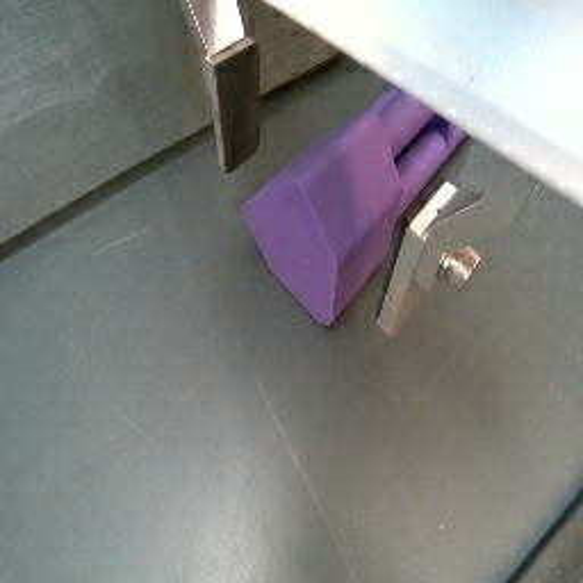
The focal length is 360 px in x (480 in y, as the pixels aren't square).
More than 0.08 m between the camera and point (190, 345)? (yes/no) yes
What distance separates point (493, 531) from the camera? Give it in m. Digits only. 0.124
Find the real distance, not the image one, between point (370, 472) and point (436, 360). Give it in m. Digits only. 0.046
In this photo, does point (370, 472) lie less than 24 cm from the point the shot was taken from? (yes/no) yes
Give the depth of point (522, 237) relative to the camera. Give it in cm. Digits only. 17.2
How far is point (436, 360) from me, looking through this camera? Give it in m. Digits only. 0.150
